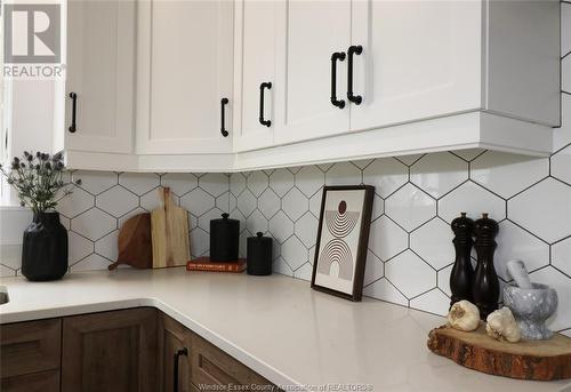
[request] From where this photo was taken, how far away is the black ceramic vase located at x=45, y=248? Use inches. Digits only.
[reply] 70.6
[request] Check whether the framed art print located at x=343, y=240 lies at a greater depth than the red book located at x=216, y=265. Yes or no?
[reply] no
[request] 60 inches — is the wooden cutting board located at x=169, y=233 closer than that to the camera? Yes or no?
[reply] no
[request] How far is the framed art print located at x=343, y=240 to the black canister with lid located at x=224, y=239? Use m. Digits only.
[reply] 0.553
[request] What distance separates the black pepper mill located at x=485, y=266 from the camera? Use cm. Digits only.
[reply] 133.1
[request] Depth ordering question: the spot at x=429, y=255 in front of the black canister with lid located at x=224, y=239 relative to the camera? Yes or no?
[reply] yes
